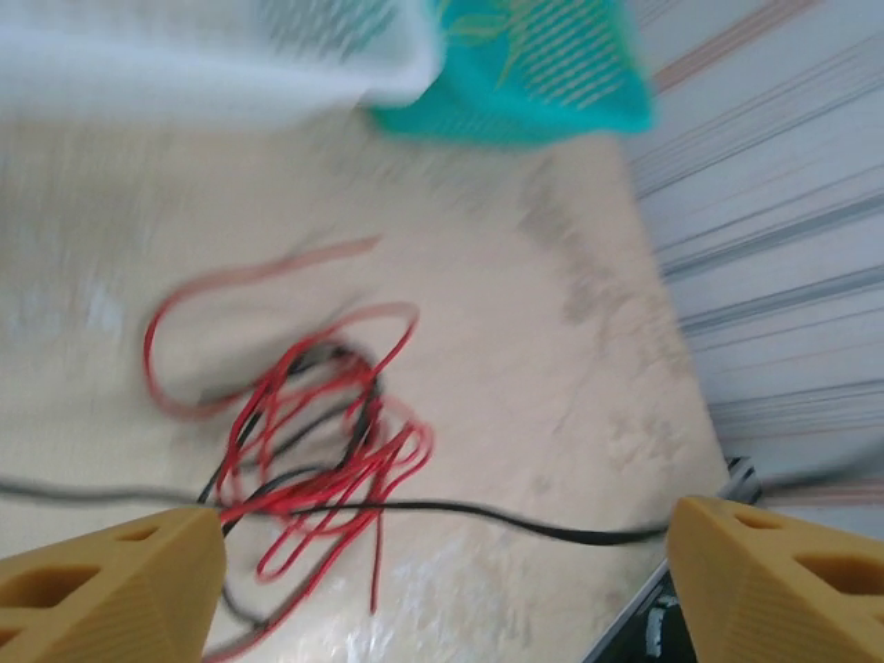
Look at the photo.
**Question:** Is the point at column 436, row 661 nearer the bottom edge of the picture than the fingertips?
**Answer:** Yes.

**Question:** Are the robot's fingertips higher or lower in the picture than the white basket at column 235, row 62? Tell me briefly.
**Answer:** In the picture, the robot's fingertips appear lower than the white basket at column 235, row 62.

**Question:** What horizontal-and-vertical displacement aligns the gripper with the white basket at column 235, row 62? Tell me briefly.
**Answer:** Jog 3 inches to the left and 3 inches up.

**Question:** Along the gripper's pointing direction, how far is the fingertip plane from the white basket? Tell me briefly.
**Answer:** 6 inches more.

